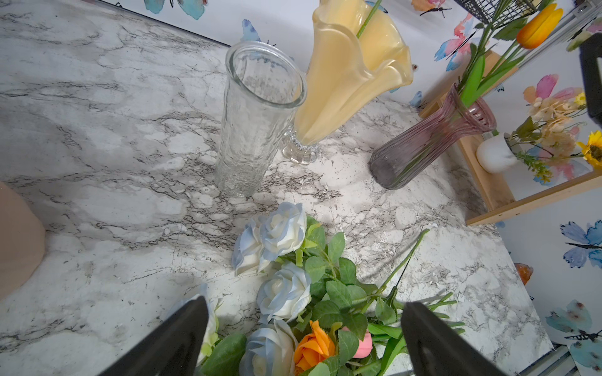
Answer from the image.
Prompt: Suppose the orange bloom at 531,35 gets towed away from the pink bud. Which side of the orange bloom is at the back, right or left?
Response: left

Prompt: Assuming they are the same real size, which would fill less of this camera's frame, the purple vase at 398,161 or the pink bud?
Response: the purple vase

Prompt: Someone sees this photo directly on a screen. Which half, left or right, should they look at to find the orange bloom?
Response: right

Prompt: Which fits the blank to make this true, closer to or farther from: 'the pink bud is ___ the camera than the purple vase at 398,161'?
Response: closer to

